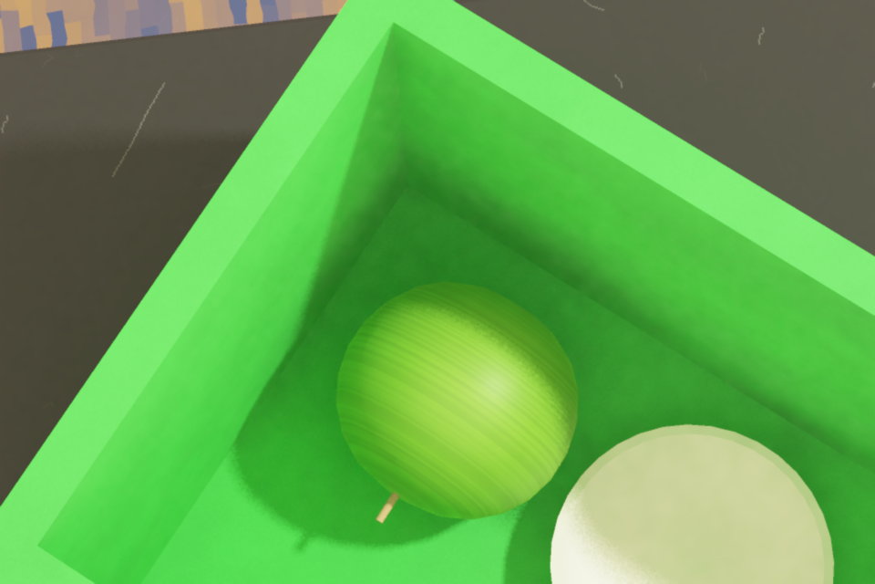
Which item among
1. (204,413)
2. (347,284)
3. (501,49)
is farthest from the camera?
(347,284)

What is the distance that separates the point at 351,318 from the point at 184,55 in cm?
11.0

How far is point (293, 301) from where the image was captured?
81.6 cm

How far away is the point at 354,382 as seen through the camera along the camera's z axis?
807 mm

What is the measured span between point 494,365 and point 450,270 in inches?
3.52

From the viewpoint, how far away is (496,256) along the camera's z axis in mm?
877

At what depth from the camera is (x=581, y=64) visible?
2.937 feet

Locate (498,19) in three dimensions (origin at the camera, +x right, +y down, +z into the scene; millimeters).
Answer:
(21, -94, 899)

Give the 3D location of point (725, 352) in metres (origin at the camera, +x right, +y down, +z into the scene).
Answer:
(0.092, 0.019, 0.830)

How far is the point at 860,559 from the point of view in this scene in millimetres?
852

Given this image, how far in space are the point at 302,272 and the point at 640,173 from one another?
13.6cm

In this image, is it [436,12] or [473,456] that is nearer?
[436,12]

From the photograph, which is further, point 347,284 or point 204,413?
point 347,284

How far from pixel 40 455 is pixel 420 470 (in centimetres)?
14.4

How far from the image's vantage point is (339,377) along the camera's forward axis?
0.82 metres

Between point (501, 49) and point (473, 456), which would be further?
point (473, 456)

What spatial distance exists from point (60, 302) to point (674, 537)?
0.22 meters

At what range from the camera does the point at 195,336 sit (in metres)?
0.72

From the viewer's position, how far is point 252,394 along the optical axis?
0.84 m

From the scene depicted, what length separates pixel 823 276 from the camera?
0.70 m

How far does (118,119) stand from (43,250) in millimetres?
52

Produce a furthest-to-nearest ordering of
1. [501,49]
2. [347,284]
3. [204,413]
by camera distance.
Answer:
[347,284]
[204,413]
[501,49]

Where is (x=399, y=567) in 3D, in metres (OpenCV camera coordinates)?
(-0.012, 0.090, 0.853)
